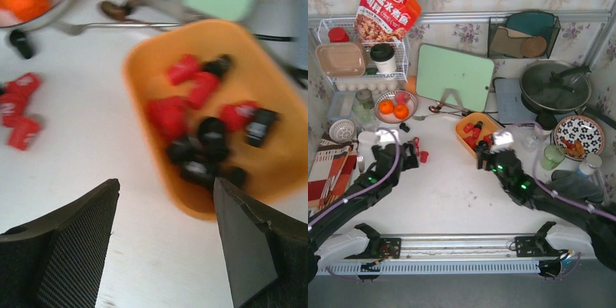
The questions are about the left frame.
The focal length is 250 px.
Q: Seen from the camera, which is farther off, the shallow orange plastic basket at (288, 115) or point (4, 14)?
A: point (4, 14)
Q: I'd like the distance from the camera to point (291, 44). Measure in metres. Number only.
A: 0.36
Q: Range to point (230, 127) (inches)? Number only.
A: 12
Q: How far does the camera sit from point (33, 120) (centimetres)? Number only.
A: 35
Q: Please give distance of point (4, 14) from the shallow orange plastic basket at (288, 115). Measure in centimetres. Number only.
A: 53
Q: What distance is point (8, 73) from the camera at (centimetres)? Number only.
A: 44
